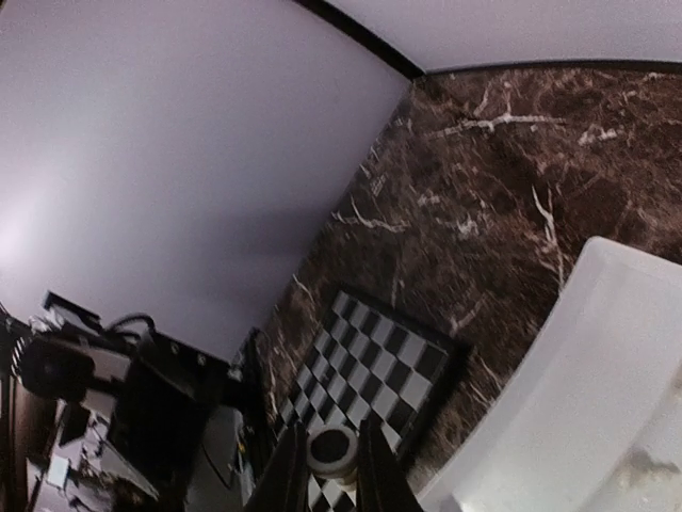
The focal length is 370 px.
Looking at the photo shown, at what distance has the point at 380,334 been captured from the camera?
16.87 inches

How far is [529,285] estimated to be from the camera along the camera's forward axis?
29.8 centimetres

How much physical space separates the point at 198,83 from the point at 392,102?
42.7cm

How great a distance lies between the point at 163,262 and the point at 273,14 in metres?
0.594

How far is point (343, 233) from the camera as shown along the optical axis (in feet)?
2.266

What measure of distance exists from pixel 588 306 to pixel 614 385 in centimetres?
6.7

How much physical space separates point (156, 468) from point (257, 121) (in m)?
0.672

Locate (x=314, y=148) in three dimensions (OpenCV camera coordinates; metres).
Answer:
(-0.036, -0.233, 0.768)

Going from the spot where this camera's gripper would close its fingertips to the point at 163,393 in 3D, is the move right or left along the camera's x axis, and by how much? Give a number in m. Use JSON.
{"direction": "left", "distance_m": 0.115}

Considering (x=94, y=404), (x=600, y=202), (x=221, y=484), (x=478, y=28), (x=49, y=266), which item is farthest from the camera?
(x=49, y=266)

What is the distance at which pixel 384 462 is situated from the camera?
7.1 cm

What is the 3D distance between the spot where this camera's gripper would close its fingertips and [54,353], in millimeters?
191

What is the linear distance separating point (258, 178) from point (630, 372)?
72.4 centimetres

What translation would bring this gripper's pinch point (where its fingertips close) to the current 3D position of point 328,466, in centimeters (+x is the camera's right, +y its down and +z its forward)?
(-0.1, -0.5, -2.1)

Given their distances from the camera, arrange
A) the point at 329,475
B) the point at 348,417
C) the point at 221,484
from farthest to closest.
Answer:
the point at 221,484 > the point at 348,417 > the point at 329,475

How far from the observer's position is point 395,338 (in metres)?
0.401

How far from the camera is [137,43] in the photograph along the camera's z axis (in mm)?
589

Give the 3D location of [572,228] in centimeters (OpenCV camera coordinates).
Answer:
(21.6, -2.5, 27.7)

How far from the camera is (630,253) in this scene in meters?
0.194

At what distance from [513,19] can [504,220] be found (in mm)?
275

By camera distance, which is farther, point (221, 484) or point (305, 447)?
point (221, 484)

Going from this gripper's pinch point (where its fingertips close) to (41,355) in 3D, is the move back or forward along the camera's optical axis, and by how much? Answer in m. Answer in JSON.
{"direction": "forward", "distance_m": 0.075}

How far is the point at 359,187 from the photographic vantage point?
71.7 centimetres

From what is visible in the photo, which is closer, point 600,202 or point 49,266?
point 600,202

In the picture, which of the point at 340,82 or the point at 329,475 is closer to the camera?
the point at 329,475

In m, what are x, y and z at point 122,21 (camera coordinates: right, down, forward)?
(-0.432, -0.484, 0.560)

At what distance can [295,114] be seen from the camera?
73.2 cm
